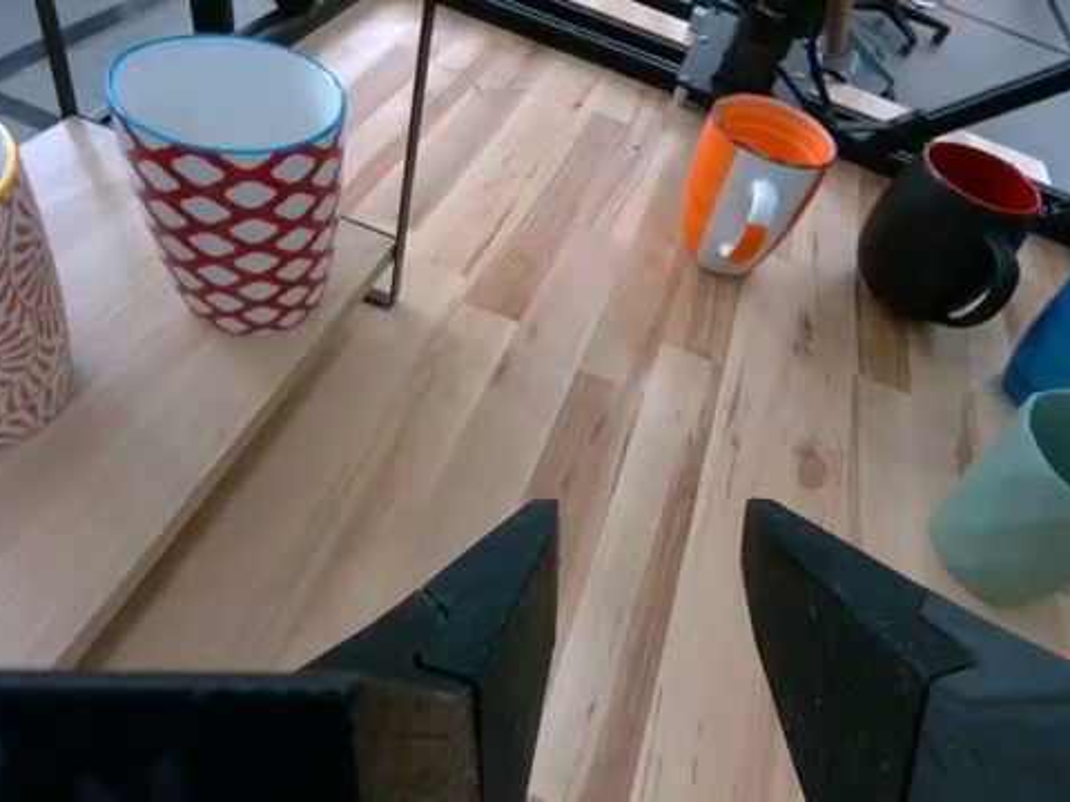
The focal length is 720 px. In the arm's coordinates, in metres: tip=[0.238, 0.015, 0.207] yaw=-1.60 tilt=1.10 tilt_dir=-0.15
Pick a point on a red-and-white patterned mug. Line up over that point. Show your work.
Red-and-white patterned mug: pixel (230, 181)
Where the gripper would land: below the picture
Error right in the picture: about -0.130 m
Error up in the picture: about 0.177 m
Picture right, in the arm's axes = (cos(yaw), sin(yaw)) = (cos(-1.60), sin(-1.60)) = (-0.029, -1.000)
Picture up, in the arm's axes = (-sin(yaw), cos(yaw)) = (1.000, -0.029)
Move = error right * picture right + error up * picture up = -0.130 * (-0.029, -1.000) + 0.177 * (1.000, -0.029) = (0.181, 0.125) m
Goal = tip + move = (0.238, 0.015) + (0.181, 0.125) = (0.419, 0.140) m
Distance to move = sqrt(0.181^2 + 0.125^2) = 0.220 m
Lined up already (within 0.02 m)? 0.220 >= 0.02, so no
